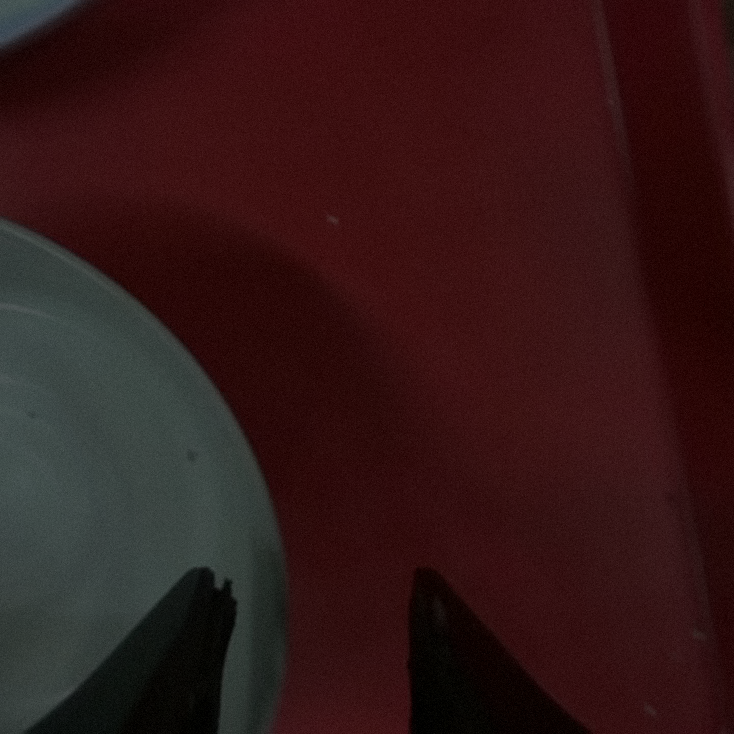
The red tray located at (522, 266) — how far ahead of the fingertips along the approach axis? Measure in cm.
6.5 centimetres
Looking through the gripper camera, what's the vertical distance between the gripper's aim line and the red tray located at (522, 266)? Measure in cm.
3.0 centimetres up
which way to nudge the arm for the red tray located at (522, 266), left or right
Right
